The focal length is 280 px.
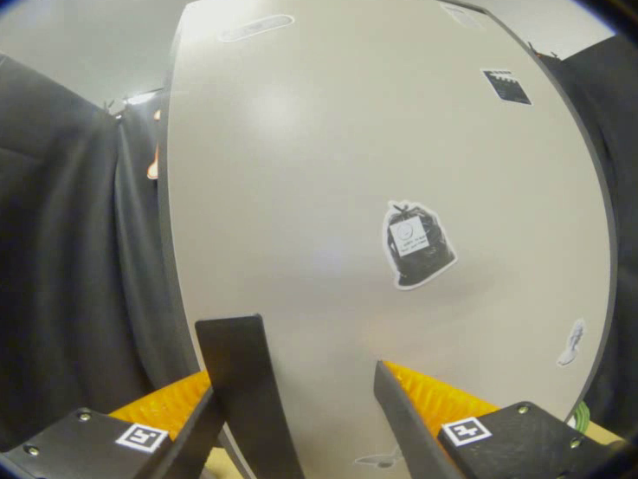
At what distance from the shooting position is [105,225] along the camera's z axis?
631 millimetres

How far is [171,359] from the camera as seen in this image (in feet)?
1.932

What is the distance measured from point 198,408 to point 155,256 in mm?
683

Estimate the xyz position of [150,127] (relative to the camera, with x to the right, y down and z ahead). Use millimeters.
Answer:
(-586, -464, 802)

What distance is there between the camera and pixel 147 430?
6.2cm

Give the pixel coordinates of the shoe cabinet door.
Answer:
[351, 149]

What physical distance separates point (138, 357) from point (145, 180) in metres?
0.583

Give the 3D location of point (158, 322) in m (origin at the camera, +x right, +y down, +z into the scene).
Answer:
(-0.407, 0.238, 0.611)

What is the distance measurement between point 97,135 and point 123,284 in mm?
594

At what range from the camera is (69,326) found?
1.423ft

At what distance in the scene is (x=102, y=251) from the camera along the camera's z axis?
1.970ft

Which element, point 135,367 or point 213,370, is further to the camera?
point 135,367

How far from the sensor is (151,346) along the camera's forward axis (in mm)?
588

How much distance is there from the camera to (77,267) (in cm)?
51.2

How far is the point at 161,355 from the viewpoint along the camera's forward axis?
58.7 cm

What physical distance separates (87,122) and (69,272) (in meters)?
0.591
